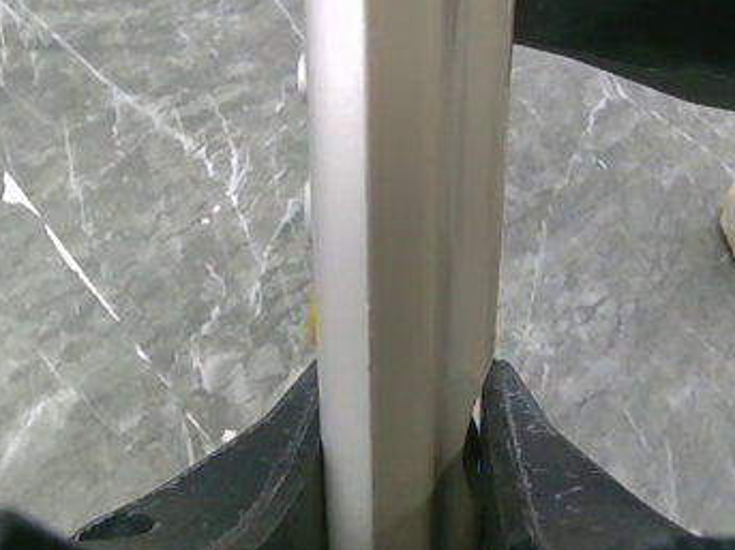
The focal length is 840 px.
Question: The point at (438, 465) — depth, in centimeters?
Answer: That's 10 cm.

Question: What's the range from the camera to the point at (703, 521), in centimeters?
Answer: Its depth is about 43 cm.

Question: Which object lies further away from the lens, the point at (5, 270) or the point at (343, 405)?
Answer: The point at (5, 270) is the more distant one.

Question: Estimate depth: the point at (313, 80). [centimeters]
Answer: The camera is 8 cm from the point at (313, 80).

